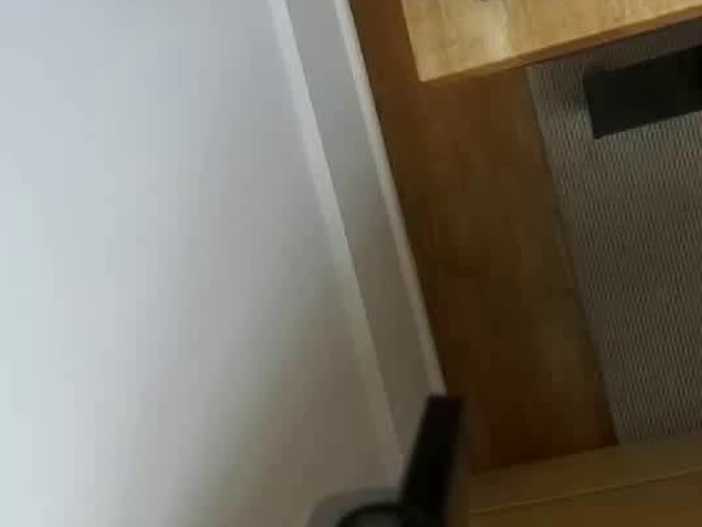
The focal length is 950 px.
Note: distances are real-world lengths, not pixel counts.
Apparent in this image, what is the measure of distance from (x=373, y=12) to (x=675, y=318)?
594mm

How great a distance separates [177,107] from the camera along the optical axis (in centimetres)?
96.0

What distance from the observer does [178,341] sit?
863 mm

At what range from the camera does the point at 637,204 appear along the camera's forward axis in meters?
1.216

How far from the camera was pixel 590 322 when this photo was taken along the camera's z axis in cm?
124.4

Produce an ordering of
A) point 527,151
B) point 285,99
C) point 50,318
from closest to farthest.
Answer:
1. point 50,318
2. point 285,99
3. point 527,151

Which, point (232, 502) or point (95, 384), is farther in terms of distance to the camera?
point (232, 502)

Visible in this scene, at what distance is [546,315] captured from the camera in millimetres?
1273

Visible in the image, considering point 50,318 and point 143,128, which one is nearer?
point 50,318

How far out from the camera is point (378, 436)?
1.133 m

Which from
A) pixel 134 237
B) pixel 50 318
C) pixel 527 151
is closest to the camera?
pixel 50 318

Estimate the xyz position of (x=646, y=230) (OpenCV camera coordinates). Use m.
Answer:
(0.385, -0.045, 1.210)

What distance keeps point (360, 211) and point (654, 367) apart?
43.4 cm

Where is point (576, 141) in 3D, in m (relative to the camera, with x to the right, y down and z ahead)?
(0.298, -0.164, 1.251)

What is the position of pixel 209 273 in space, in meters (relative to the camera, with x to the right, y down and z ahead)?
(-0.127, 0.011, 0.932)

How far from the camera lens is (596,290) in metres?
1.242

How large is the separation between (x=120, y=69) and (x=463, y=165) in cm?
55.2

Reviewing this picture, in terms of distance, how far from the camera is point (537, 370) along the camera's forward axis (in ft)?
4.188

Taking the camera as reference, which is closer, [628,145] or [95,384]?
[95,384]

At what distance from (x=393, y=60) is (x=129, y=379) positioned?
0.717 m

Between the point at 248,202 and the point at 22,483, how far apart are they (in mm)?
417

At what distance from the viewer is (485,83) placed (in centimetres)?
131.1

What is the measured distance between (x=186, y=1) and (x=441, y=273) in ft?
1.665
